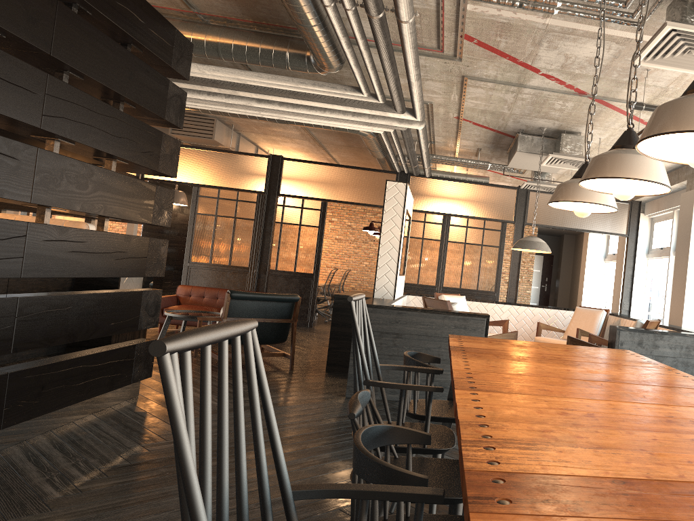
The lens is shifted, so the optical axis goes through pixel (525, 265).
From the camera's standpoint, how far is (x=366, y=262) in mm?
13663

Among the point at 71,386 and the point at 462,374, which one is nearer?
the point at 462,374

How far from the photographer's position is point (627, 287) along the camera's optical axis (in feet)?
31.7

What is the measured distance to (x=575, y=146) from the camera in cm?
704

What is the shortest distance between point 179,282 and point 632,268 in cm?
1230

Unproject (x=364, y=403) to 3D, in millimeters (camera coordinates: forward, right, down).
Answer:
(1930, -549, 471)

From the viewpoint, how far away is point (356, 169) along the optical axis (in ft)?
29.6

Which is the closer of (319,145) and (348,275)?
(319,145)

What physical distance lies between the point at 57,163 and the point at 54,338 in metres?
0.98

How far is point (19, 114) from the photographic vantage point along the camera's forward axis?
2.75 meters

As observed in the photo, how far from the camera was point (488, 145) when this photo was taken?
826cm

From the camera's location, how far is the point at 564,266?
52.5 feet

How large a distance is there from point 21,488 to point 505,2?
3.55 m

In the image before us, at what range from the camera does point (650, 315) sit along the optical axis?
33.3 ft

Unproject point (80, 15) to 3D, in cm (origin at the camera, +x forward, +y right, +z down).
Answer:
(335, -265, -149)

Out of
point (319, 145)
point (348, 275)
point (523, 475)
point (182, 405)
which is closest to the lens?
point (182, 405)

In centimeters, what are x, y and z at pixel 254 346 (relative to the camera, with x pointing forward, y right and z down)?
(104, -50, 15)

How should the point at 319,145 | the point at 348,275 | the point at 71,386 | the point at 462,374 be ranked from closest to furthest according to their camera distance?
1. the point at 462,374
2. the point at 71,386
3. the point at 319,145
4. the point at 348,275

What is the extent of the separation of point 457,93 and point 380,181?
3440 mm

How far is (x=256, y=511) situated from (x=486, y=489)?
6.83 feet

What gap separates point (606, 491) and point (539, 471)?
5.4 inches

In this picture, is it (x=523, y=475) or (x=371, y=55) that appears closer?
(x=523, y=475)

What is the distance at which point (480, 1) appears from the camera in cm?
354
